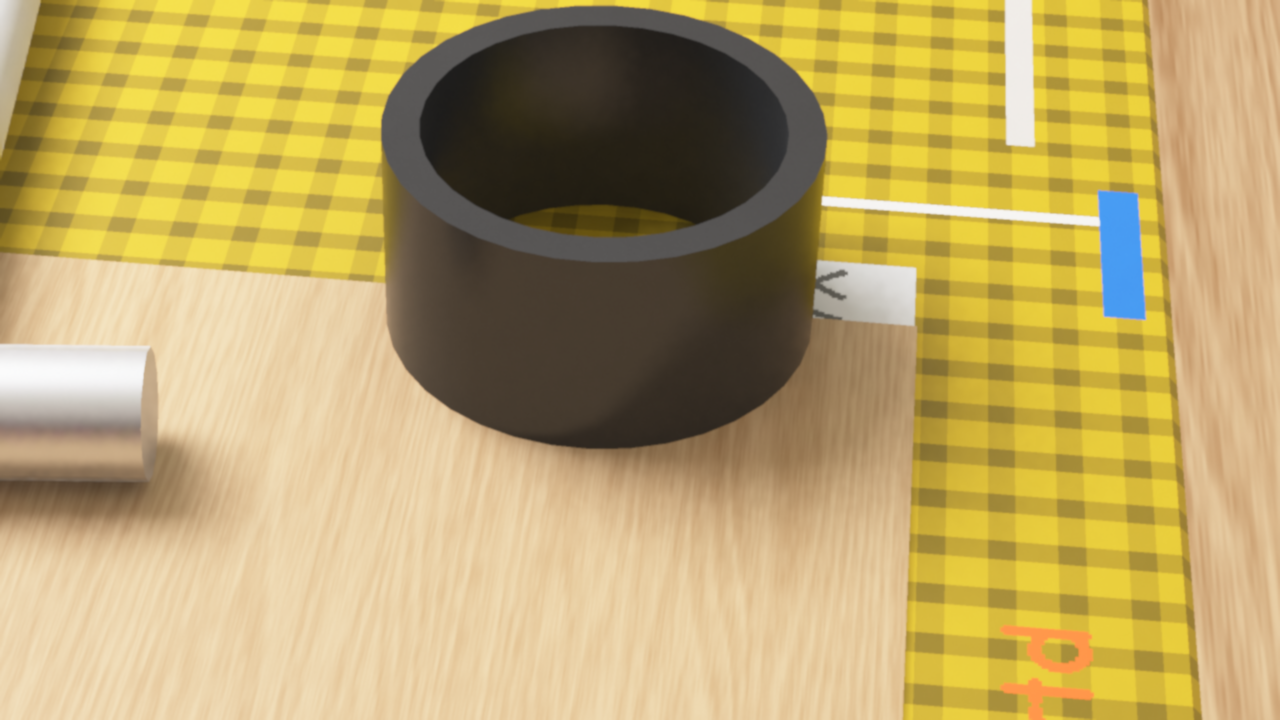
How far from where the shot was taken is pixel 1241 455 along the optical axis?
6.027ft

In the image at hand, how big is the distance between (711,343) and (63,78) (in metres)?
0.197

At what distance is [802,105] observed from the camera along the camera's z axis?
0.635 m

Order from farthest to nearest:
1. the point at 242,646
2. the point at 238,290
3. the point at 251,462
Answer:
the point at 238,290, the point at 251,462, the point at 242,646

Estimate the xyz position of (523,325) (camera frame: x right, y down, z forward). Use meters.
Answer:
(-0.023, -0.007, 0.605)

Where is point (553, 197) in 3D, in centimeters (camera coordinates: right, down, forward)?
(-1.9, -3.6, 68.3)

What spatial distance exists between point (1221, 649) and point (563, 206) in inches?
43.14

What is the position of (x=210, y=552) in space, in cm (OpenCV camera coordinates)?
(-8.4, 3.8, 59.5)

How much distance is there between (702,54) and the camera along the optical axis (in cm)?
65.4

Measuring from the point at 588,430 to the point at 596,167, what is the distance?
8.4cm

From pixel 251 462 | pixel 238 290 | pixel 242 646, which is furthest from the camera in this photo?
pixel 238 290

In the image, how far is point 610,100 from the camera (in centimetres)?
66.9

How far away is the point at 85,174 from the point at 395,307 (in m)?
0.098

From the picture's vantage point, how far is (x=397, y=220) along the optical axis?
0.618m

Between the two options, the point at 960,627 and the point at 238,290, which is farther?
the point at 238,290

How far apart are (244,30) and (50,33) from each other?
0.046m

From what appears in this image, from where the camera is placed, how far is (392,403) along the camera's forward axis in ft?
2.071

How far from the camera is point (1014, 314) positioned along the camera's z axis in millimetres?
662

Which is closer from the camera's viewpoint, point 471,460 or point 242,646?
point 242,646

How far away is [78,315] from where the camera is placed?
65.1 cm

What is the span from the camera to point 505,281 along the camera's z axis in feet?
1.967
